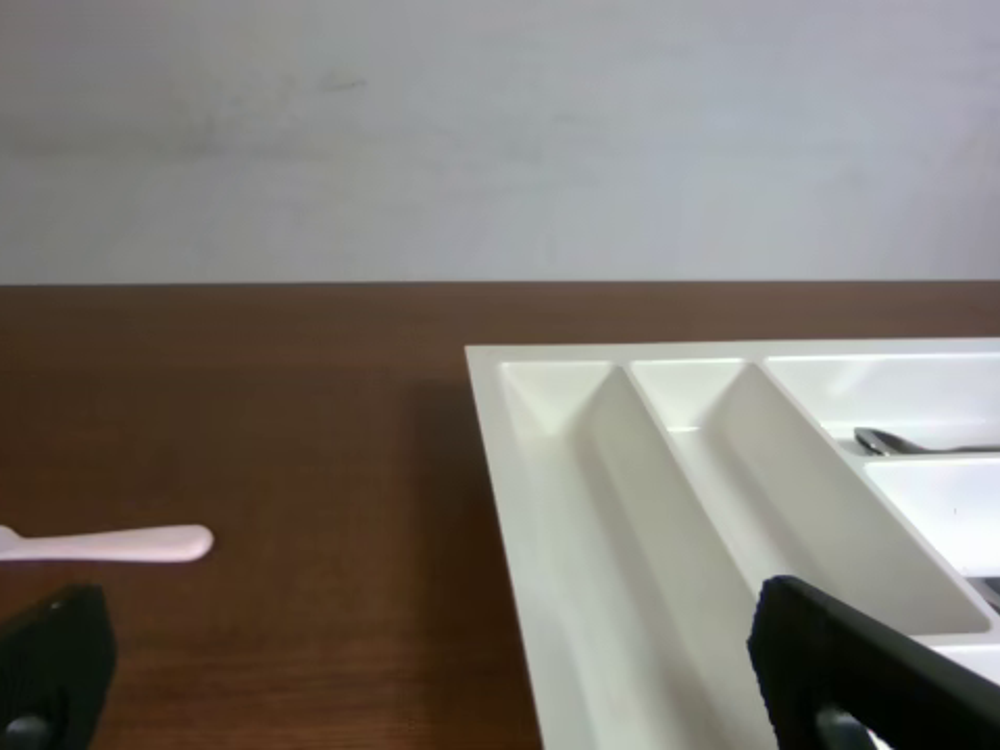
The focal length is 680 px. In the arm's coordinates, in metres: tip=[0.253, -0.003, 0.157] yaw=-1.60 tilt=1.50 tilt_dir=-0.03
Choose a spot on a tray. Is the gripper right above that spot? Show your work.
Tray: pixel (688, 482)
Where the gripper would land: below the image
Error right in the image: about 0.120 m
Error up in the image: about 0.182 m
Image right, in the arm's axes = (cos(yaw), sin(yaw)) = (cos(-1.60), sin(-1.60)) = (-0.029, -1.000)
Image up, in the arm's axes = (-sin(yaw), cos(yaw)) = (1.000, -0.029)
Move = error right * image right + error up * image up = 0.120 * (-0.029, -1.000) + 0.182 * (1.000, -0.029) = (0.179, -0.125) m
Goal = tip + move = (0.253, -0.003) + (0.179, -0.125) = (0.432, -0.128) m
Length of the move = sqrt(0.179^2 + (-0.125)^2) = 0.218 m
Lined up (within 0.02 m)? 0.218 >= 0.02, so no
